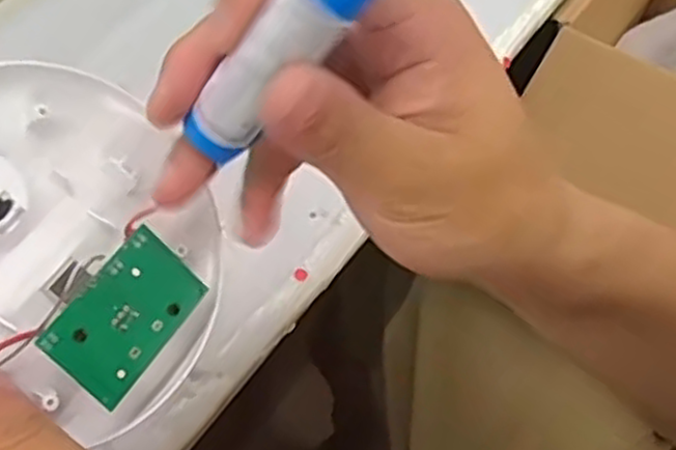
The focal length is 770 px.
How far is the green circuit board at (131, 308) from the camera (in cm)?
21.9
